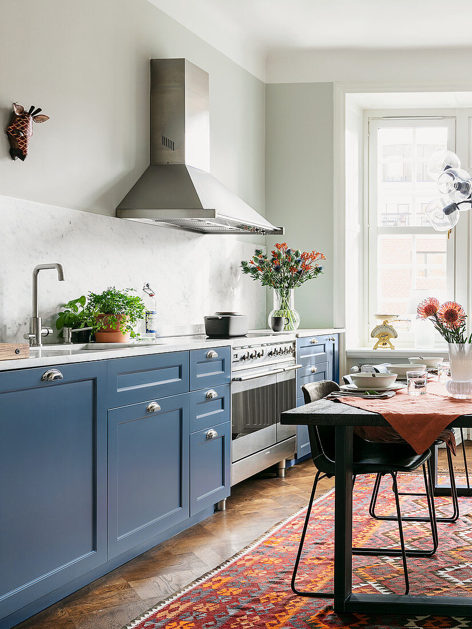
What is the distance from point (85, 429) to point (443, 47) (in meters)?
4.82

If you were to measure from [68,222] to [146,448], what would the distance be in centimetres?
118

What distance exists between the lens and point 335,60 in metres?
6.07

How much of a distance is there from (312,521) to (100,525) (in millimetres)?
1352

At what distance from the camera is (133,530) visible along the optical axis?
9.96ft

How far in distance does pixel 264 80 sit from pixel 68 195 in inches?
125

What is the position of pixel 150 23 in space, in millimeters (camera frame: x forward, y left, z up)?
(4289, 512, 1751)

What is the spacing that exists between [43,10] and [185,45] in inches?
61.6

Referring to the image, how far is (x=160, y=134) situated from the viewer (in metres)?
4.30

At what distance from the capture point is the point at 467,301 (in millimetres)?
6312

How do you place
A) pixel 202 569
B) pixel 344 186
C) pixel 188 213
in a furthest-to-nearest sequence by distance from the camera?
pixel 344 186, pixel 188 213, pixel 202 569

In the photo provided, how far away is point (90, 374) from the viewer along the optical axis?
2.72 metres

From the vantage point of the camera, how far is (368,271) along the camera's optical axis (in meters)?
6.60

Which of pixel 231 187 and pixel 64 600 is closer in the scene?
pixel 64 600

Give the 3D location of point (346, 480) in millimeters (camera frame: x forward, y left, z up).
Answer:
(2594, -403, -604)

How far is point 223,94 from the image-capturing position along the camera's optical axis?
208 inches

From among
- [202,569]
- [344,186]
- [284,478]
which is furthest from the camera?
[344,186]

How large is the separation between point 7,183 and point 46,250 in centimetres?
38

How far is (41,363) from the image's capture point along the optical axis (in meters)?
2.43

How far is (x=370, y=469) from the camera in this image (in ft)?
9.20

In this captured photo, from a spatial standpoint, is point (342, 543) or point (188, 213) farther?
point (188, 213)

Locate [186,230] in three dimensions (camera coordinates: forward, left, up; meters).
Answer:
(4.70, 0.33, 0.56)

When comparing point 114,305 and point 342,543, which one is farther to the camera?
point 114,305
